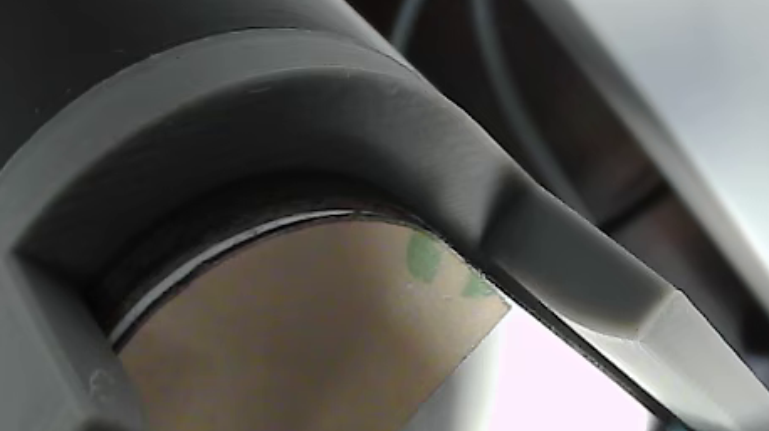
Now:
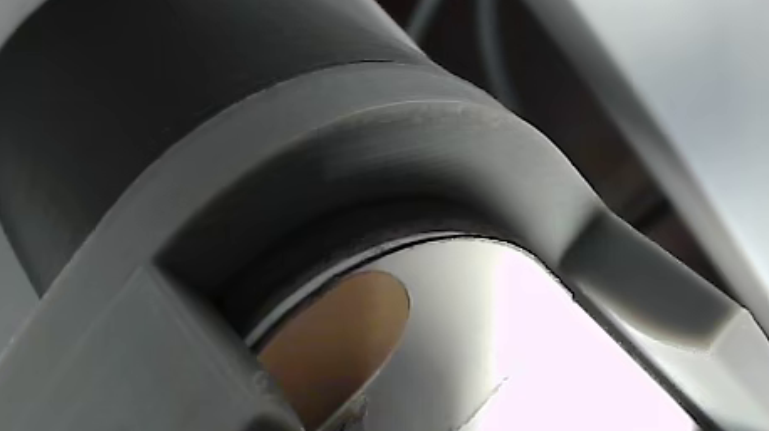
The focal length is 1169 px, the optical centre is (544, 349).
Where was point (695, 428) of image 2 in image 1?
[652, 418]
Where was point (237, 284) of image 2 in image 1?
[105, 273]
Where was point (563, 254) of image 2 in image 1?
[481, 232]
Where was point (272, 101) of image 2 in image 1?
[143, 75]
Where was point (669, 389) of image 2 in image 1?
[616, 378]
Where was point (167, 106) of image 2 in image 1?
[47, 86]
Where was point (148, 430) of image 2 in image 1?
out of view
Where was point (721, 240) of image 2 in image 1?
[713, 216]
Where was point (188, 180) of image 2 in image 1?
[51, 163]
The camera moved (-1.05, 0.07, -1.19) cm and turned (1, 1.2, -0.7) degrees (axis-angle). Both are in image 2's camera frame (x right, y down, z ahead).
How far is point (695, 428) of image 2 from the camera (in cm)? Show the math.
Same point in image 1: (652, 418)
Lens distortion: small
Without the rotation = (652, 418) rotated by (-1, -1.2, 0.7) degrees = (626, 440)
Disparity in x = 626 − 695 = -69 px
Pixels from centre = 626 − 544 = 82 px
Depth = (focal length × move right − pixels from centre × move ahead) / disparity = (1169 × (-1.05) − 82 × (-1.19)) / (-69) = (-1227.45 − (-97.58)) / (-69) = -1129.87 / (-69) = 16.4 cm
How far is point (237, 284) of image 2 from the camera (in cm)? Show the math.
Same point in image 1: (105, 273)
Lens distortion: too large to triangulate
Depth ≈ 10.0 cm
